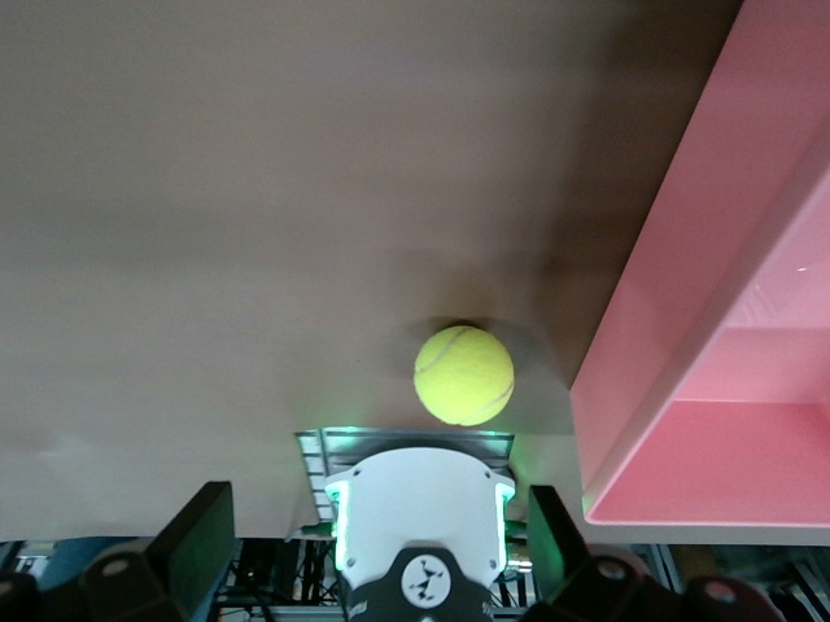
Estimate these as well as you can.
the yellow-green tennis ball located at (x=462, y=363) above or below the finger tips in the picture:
above
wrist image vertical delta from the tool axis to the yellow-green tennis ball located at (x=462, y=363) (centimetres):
up: 0.8
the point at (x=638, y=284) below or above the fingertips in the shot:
above
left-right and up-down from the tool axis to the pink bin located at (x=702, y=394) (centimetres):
right: 25.1 and down: 3.8
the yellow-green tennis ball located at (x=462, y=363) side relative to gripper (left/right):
right
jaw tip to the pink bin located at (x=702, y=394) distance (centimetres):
35.6
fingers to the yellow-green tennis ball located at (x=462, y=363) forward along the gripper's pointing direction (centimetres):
16.2
